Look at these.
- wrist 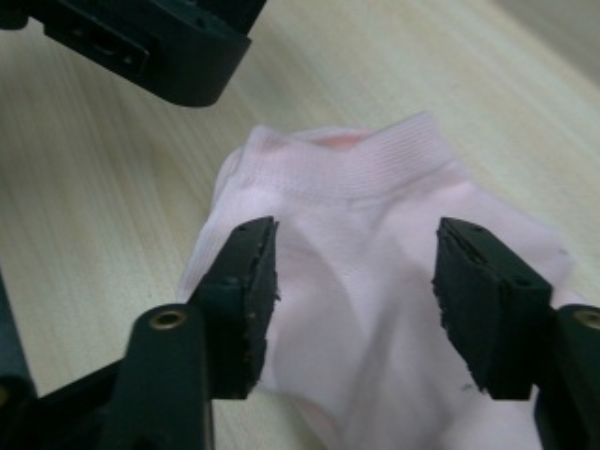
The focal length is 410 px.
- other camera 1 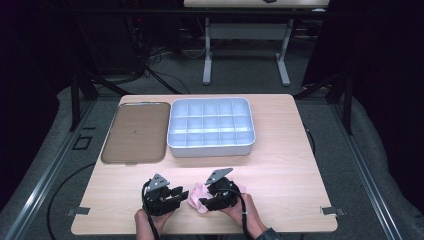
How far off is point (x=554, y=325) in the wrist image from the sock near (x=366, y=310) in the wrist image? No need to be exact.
7 cm

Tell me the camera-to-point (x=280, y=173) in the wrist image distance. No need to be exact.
14 cm

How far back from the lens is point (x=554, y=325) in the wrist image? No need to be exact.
6 cm

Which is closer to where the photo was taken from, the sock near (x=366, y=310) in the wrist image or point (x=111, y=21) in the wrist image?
point (x=111, y=21) in the wrist image

